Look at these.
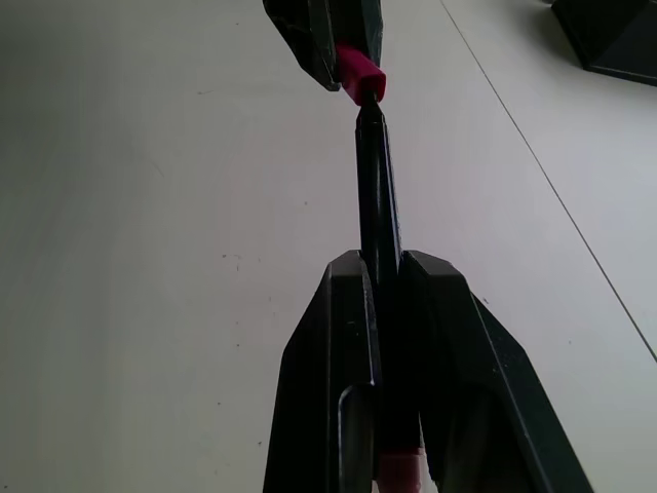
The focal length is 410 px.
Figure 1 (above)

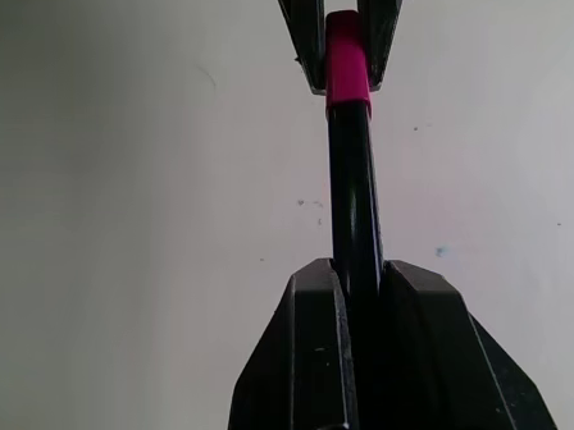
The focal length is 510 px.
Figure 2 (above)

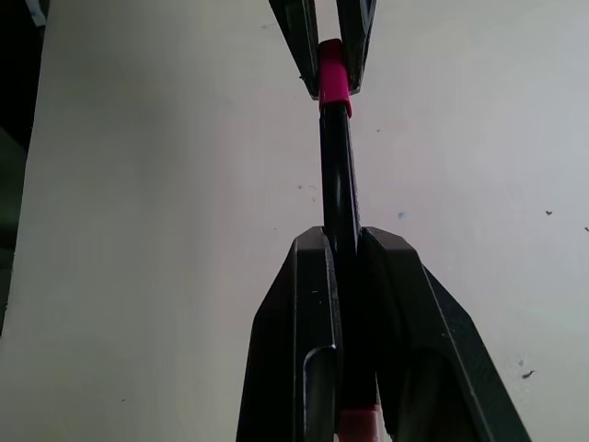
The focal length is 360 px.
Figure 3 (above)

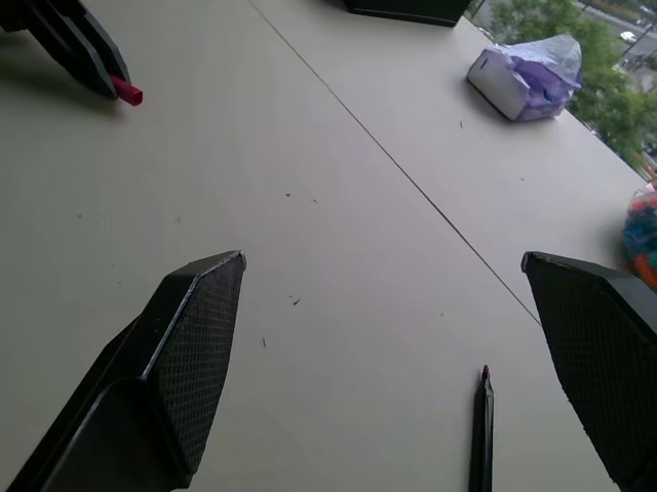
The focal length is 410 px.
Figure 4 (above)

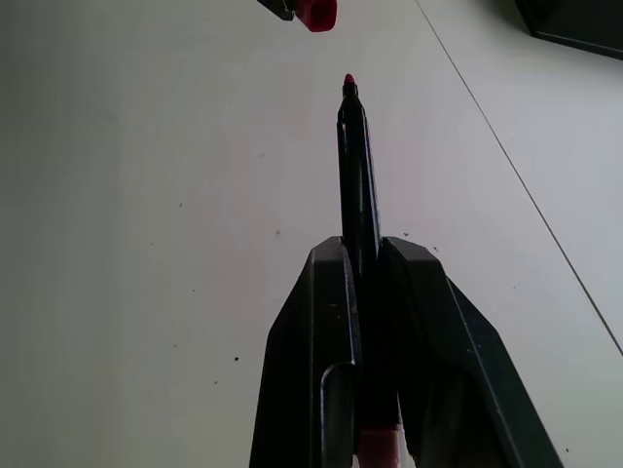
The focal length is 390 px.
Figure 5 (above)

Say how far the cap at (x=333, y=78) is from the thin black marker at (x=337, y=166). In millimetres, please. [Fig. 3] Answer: roughly 30 mm
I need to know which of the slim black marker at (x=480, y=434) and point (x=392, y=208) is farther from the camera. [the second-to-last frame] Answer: That's point (x=392, y=208).
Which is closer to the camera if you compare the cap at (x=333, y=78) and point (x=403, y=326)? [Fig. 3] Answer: Point (x=403, y=326) is nearer the lens.
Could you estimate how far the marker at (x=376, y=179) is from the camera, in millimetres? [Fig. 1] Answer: Looks like 99 mm.
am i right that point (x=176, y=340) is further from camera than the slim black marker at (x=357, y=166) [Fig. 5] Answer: yes
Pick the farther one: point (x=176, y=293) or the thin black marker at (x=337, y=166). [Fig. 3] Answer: That's point (x=176, y=293).
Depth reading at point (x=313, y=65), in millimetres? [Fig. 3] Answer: Around 112 mm.
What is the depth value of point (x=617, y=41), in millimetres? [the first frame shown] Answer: About 396 mm from the camera.
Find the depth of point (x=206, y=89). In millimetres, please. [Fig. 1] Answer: The depth is 283 mm.
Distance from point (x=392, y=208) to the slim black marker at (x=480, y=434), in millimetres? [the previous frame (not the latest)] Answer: roughly 151 mm
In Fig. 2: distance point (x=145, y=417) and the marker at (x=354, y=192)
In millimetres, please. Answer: Around 98 mm, point to point.
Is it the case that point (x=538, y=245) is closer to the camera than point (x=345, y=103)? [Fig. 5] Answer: no
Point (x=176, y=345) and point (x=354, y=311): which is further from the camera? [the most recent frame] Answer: Point (x=176, y=345) lies farther out.
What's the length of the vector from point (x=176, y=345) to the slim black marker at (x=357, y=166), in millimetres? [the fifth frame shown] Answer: Estimated: 122 mm.
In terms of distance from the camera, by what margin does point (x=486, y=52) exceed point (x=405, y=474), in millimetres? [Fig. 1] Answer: Roughly 337 mm farther from the camera.
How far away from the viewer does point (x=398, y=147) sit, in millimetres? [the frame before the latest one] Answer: Depth: 335 mm.
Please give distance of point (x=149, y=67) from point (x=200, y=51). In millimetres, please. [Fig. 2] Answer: About 23 mm.
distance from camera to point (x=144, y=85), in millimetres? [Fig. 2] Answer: I'd estimate 208 mm.
